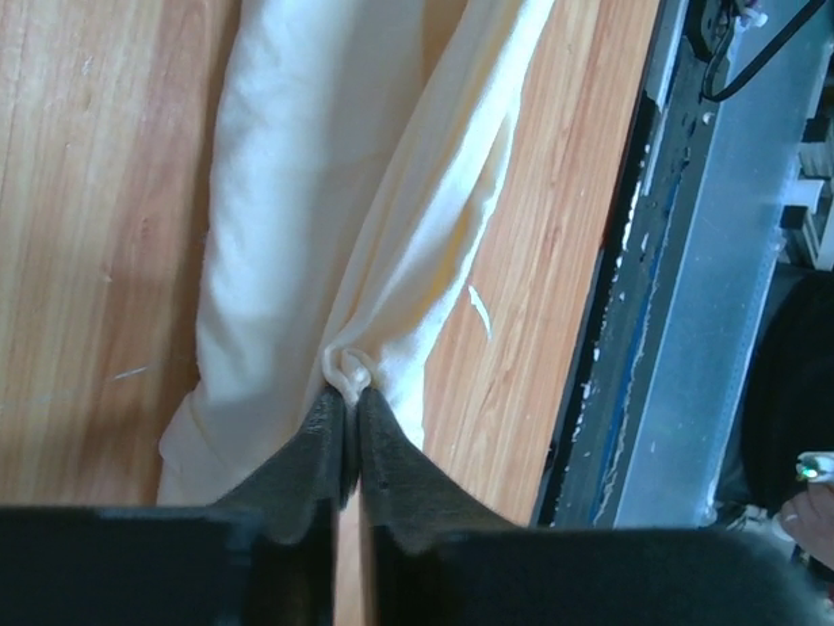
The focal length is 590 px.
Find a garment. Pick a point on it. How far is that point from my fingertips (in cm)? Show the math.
Where the fingertips would meet: pixel (351, 399), depth ≈ 14.9 cm
Garment: pixel (372, 84), depth ≈ 15.8 cm
Ahead = object depth − fingertip depth = 15.8 − 14.9 = 0.9 cm
Right of the fingertips ≈ 0.6 cm
Down from the fingertips ≈ -8.4 cm
Straight-line distance = √(ahead² + right² + down²) = √(0.9² + 0.6² + (-8.4)²) = 8.5 cm
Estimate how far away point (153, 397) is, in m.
0.145
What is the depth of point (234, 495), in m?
0.082
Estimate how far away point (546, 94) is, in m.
0.252
